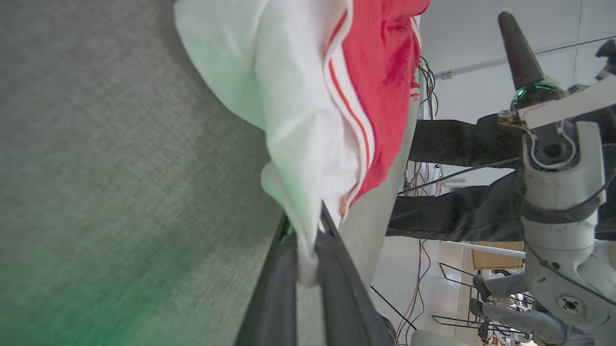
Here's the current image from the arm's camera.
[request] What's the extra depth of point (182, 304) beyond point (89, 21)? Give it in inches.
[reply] Roughly 0.9 inches
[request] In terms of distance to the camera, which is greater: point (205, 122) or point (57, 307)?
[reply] Point (205, 122)
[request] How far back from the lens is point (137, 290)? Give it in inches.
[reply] Roughly 3.1 inches
